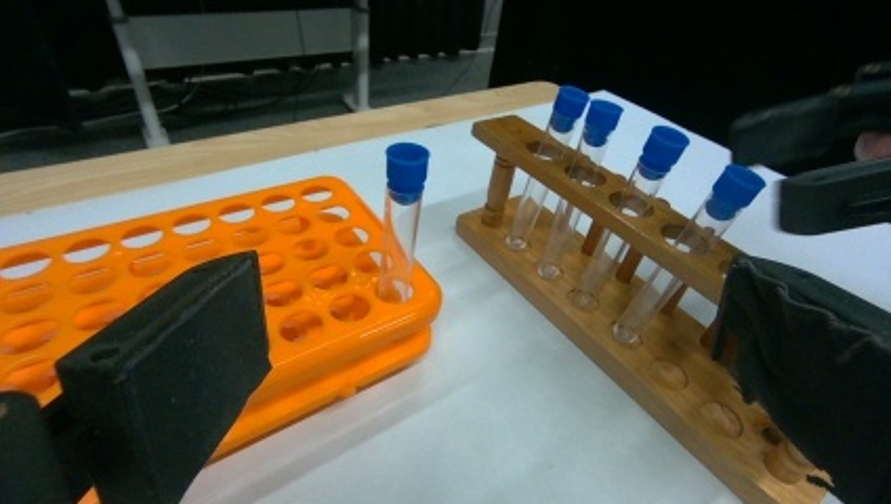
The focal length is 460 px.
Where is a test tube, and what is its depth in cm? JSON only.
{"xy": [406, 154], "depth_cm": 17.2}
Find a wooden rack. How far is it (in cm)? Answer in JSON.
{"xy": [667, 372], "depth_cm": 23.7}
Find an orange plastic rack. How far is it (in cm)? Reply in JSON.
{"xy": [347, 337], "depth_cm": 19.0}
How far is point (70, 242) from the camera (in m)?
0.213
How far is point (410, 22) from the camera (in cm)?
231.4
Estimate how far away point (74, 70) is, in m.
1.697
